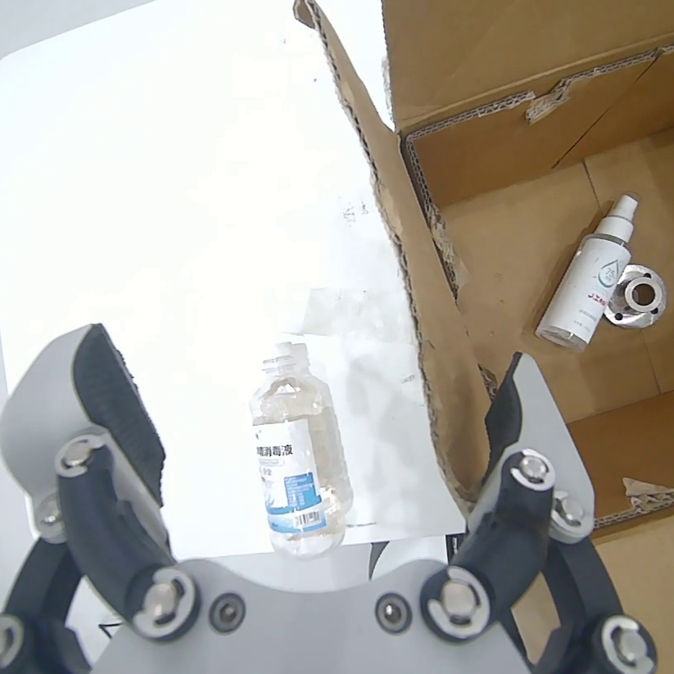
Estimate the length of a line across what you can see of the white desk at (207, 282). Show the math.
Physical size ≈ 58.6 cm
Opposite edges: (163, 0), (250, 552)
Apparent size = √((250 - 163)² + (552 - 0)²) = 559 px
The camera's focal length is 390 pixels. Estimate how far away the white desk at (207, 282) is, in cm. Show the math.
Distance = focal length × physical size / apparent size = 390 × 58.6 / 559 = 40.9 cm
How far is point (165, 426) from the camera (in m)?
0.400
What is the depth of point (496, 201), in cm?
35.5
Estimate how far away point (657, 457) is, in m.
0.234
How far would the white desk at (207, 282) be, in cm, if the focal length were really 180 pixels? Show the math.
Distance = focal length × physical size / apparent size = 180 × 58.6 / 559 = 18.9 cm
